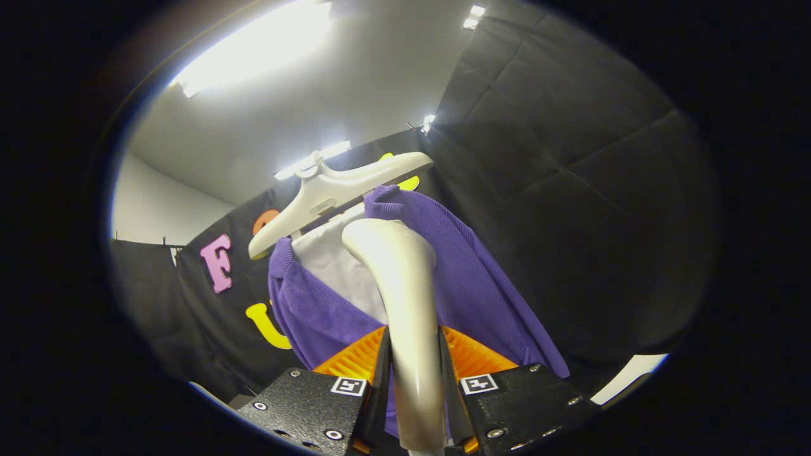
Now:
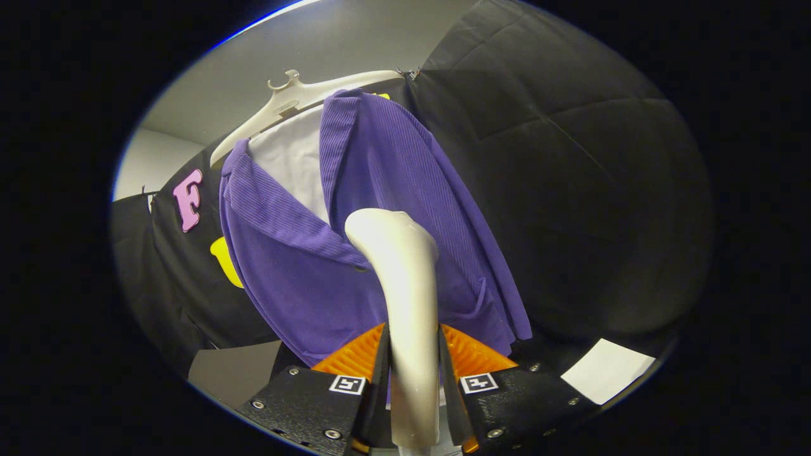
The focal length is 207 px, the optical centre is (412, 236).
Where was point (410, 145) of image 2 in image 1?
[460, 252]
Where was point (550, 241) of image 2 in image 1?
[582, 287]
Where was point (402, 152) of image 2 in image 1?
[454, 261]
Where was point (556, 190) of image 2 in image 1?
[583, 240]
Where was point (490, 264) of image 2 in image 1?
[535, 339]
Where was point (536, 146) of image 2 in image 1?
[559, 200]
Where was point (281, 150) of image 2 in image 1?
[331, 256]
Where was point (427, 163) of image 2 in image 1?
[478, 268]
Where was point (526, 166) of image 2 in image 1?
[551, 220]
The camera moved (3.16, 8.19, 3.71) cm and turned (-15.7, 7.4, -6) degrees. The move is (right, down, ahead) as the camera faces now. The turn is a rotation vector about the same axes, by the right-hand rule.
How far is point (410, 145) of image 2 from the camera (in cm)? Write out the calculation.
In image 1: (460, 252)
Lens distortion: too large to triangulate
Estimated depth ~ 22.8 cm
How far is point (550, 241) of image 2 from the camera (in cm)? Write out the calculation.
In image 1: (582, 287)
Lens distortion: too large to triangulate
Estimated depth ~ 58.0 cm
